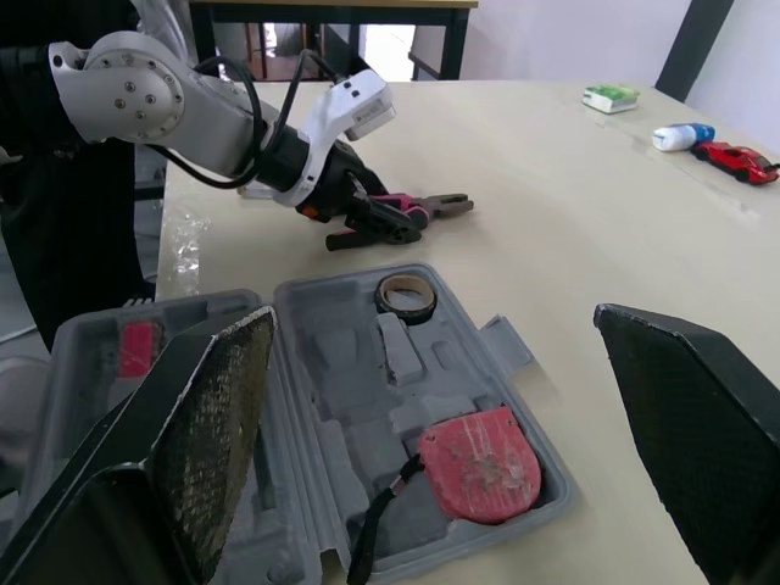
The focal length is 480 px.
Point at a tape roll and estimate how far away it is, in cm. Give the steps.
Pixel: (394, 283)
Edge pixels: (378, 284), (434, 310)
Size in the image = √((434 − 378)² + (310 − 284)²) = 62 px
Actual size ≈ 4.4 cm
Depth = focal length × actual size / size in the image = 480 × 4.4 / 62 = 34.1 cm
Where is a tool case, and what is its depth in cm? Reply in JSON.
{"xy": [343, 425], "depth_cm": 26.0}
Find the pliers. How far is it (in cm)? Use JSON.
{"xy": [423, 210], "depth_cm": 43.8}
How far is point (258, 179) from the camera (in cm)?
35.5
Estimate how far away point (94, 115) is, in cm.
28.6
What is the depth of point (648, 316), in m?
0.088
